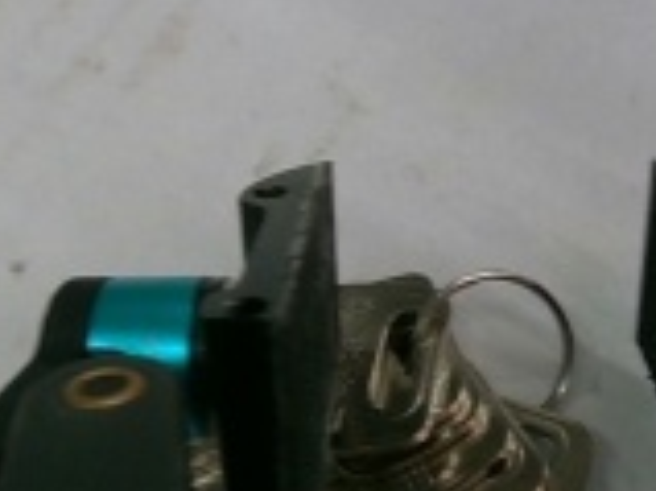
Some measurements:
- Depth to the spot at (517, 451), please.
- 9.9 cm
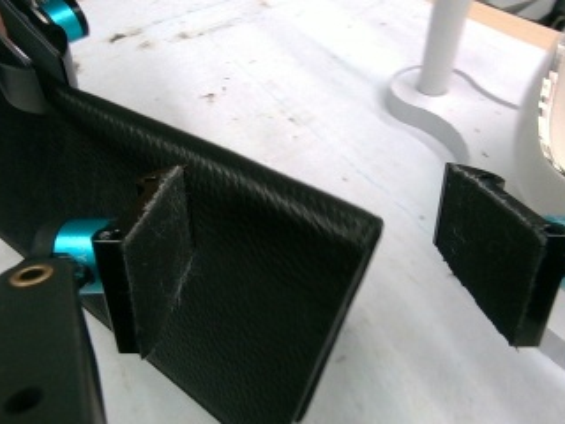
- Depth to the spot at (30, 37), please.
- 13.2 cm
